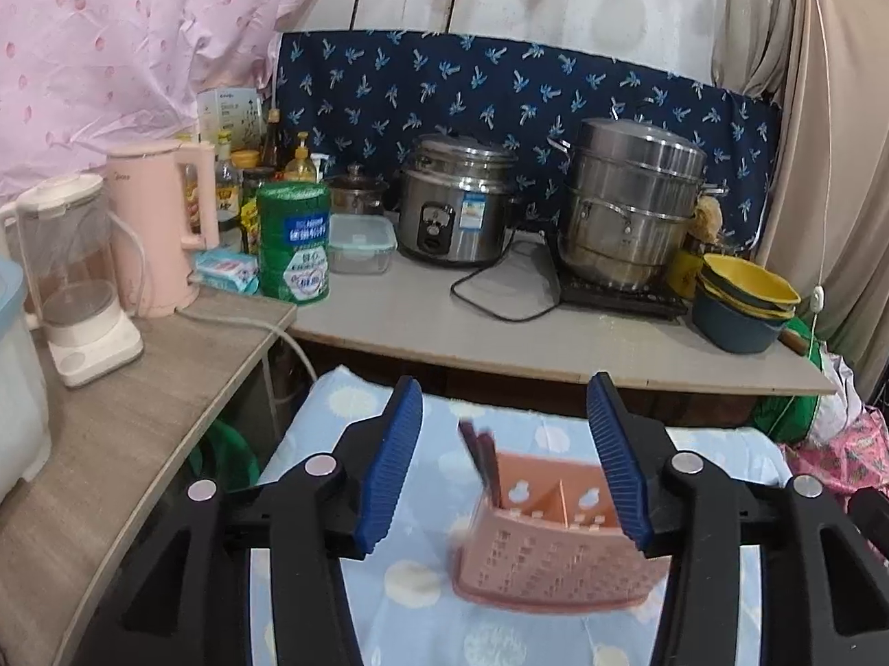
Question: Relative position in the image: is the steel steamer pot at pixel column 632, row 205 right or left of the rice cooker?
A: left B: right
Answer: B

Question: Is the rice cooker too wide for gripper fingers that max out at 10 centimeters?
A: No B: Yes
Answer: B

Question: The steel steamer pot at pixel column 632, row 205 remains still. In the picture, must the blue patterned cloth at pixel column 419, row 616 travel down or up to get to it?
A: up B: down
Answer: A

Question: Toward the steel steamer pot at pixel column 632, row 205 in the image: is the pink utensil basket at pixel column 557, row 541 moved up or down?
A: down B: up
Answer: B

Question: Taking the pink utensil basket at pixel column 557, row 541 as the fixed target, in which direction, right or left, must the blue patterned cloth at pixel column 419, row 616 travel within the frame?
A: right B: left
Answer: A

